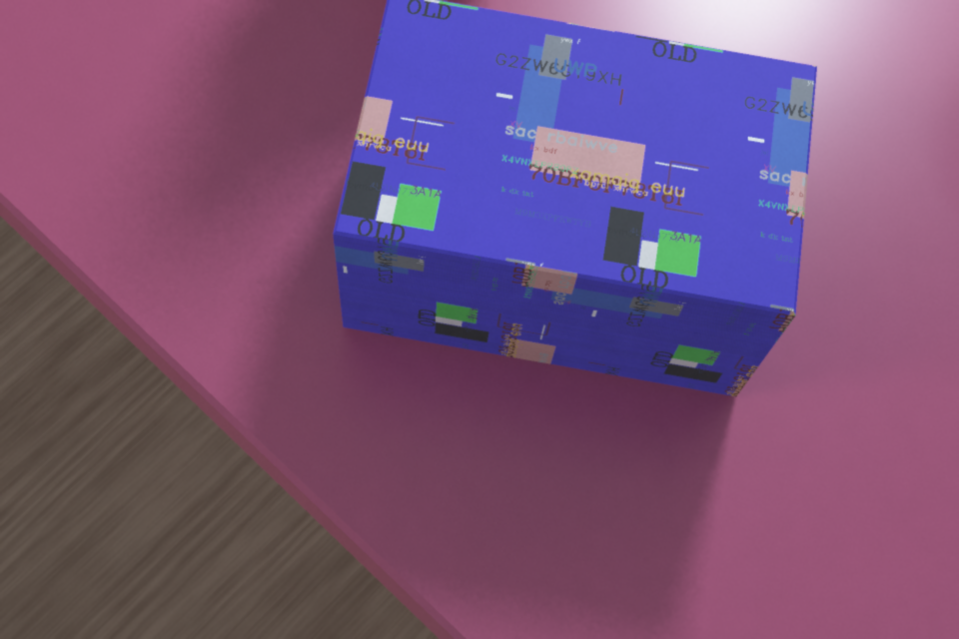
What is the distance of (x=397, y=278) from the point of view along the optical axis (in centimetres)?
37.1

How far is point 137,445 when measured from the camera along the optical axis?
129.8cm

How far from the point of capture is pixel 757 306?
0.350m

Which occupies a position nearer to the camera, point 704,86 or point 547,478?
point 704,86

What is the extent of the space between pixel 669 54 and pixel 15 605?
1038mm

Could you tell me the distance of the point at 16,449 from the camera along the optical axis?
1.290m

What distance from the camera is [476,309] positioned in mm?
382

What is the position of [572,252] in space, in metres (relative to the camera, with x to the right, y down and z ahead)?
(0.024, -0.018, 0.353)

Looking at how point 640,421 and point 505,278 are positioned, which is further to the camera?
point 640,421

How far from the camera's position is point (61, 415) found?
4.280 feet

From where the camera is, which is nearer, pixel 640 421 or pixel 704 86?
pixel 704 86

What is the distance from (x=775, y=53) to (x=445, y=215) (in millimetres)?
164

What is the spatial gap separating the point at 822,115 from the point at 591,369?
122 mm

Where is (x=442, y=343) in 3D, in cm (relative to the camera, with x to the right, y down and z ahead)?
(-1.1, 0.7, 41.2)

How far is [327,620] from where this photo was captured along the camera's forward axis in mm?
1247

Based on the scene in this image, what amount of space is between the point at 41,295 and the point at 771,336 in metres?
1.110

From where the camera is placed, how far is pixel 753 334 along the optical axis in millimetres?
366

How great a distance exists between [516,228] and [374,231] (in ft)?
0.122

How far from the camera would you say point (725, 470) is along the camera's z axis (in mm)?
404

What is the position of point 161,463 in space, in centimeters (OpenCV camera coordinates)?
(-30.3, 13.7, 129.3)

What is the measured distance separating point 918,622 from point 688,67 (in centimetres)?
17.2
